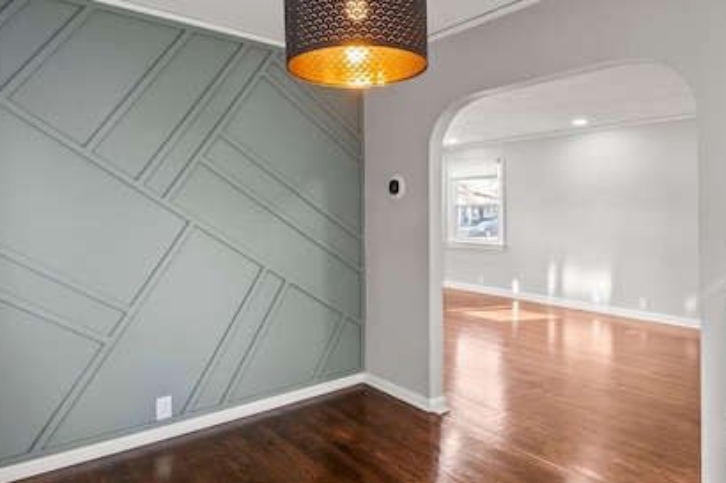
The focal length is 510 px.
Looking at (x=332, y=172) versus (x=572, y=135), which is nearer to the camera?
(x=332, y=172)

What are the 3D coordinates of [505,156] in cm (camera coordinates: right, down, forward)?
(228, -136, 790)

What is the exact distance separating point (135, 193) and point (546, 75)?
2408 mm

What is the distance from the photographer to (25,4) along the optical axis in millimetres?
2571

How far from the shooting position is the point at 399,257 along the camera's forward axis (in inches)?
145

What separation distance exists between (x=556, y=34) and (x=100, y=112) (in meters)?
2.52

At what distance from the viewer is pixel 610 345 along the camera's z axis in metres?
5.05

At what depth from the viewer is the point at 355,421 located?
3.35m

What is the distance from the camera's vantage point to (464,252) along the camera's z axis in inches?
342

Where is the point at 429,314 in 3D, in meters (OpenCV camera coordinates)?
(0.46, 0.48, 3.47)

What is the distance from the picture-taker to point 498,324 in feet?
19.8

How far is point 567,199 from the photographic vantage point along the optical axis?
698 cm

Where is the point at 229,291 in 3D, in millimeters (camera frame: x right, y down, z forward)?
(-848, 308, 3321)

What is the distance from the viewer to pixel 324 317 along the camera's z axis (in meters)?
3.81

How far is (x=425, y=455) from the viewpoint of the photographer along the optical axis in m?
2.89

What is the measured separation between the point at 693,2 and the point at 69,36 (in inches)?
120

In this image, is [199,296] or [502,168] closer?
[199,296]

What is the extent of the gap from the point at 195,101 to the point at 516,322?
14.9ft

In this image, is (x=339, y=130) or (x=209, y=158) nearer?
(x=209, y=158)

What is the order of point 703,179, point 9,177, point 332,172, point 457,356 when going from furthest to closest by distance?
point 457,356
point 332,172
point 9,177
point 703,179

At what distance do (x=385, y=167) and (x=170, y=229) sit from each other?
156 cm

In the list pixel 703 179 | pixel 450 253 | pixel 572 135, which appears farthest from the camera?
pixel 450 253

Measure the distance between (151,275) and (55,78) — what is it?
1165mm
